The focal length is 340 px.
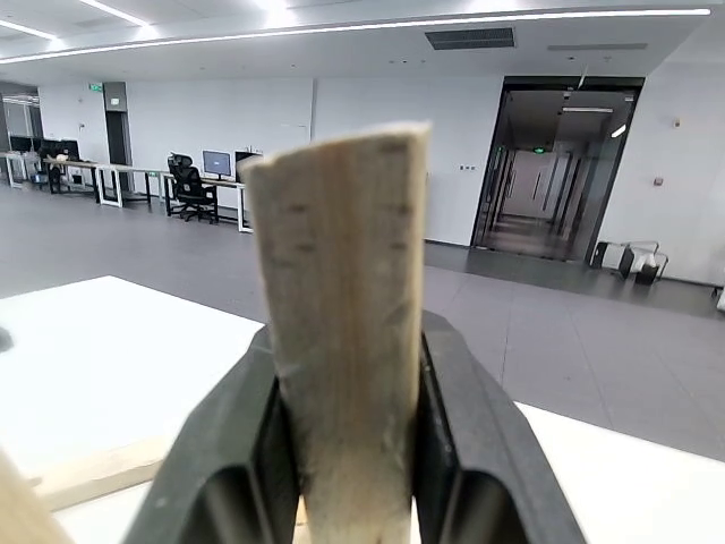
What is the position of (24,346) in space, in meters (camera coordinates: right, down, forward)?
(-0.485, 0.079, 0.491)

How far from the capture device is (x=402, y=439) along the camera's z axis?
0.064 meters

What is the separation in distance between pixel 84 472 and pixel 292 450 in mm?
333

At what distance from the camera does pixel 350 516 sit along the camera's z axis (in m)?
0.073

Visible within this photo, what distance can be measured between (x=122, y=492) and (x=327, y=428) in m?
0.329

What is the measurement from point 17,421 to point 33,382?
8.1cm

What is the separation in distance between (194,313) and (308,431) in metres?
0.651

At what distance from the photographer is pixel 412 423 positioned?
0.208ft

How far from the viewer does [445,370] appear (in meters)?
0.064

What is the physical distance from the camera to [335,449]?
6.5 cm

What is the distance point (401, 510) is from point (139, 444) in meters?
0.343

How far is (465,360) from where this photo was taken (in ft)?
0.218

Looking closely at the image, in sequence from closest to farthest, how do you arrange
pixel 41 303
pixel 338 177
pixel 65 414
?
pixel 338 177 < pixel 65 414 < pixel 41 303

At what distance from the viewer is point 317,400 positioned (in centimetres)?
6.1

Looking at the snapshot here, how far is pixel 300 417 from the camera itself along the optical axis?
0.062 metres

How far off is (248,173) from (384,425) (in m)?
0.048

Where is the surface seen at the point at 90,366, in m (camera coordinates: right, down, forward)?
(-0.360, 0.100, 0.457)

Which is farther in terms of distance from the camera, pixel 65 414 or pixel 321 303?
pixel 65 414

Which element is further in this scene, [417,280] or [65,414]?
[65,414]

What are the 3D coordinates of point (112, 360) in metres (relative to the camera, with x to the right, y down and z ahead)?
(-0.343, 0.096, 0.476)

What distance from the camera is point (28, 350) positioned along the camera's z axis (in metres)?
0.479

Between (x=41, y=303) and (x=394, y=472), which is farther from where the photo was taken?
(x=41, y=303)

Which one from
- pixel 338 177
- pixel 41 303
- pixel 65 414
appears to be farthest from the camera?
pixel 41 303
